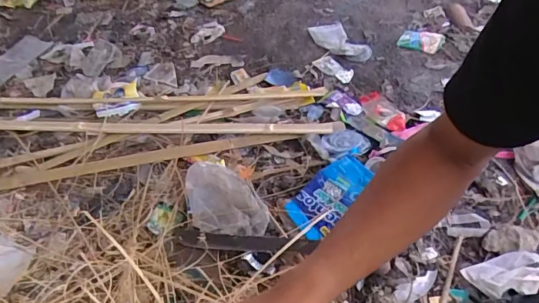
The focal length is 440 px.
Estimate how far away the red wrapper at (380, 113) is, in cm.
111.2
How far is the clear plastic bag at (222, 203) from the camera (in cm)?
88.6
